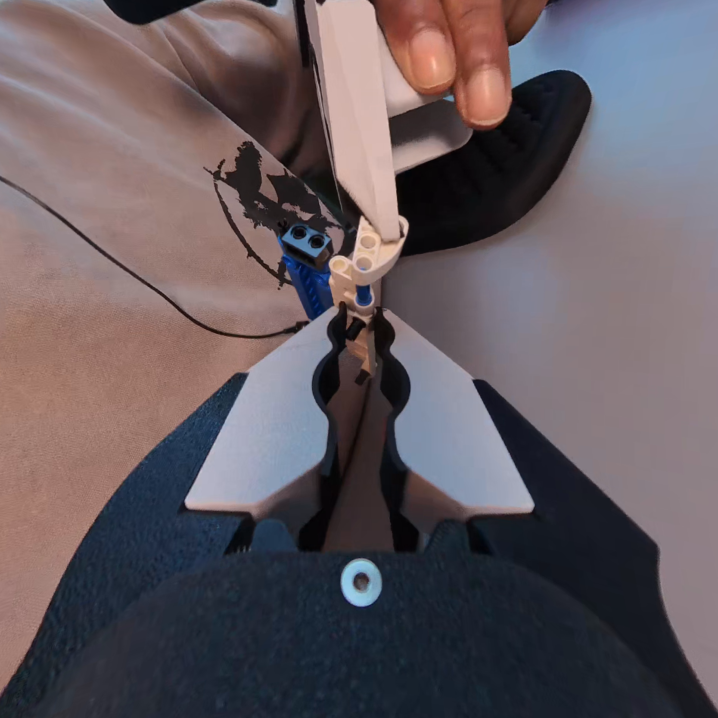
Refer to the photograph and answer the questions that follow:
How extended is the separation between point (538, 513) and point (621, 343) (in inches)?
3.78

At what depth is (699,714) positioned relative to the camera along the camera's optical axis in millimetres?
44

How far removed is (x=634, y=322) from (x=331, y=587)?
137mm

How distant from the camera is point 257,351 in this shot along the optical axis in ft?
0.743

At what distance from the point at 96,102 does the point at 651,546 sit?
0.352 m

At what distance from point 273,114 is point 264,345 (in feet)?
0.662

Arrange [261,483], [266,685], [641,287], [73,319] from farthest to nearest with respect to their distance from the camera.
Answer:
1. [73,319]
2. [641,287]
3. [261,483]
4. [266,685]

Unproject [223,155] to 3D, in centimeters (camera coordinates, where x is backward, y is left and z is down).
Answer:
(-26.0, 10.4, -15.8)

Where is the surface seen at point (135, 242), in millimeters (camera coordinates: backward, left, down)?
(-205, 133, -70)

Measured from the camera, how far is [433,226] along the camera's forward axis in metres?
0.236

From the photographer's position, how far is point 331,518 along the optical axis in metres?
0.209

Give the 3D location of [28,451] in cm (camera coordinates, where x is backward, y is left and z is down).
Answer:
(-16.5, 15.2, 4.1)

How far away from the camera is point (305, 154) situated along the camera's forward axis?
298mm

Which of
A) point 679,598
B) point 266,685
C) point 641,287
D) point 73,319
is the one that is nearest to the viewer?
point 266,685

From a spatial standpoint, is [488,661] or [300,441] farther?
[300,441]

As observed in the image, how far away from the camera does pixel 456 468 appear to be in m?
0.071

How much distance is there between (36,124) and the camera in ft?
0.657

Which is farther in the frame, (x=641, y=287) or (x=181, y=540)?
(x=641, y=287)

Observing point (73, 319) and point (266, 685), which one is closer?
point (266, 685)

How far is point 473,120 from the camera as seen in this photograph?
0.334 ft

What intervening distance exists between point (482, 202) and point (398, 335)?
0.140 metres

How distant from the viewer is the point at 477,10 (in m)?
0.092

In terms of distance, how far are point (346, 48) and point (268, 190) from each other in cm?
20.2
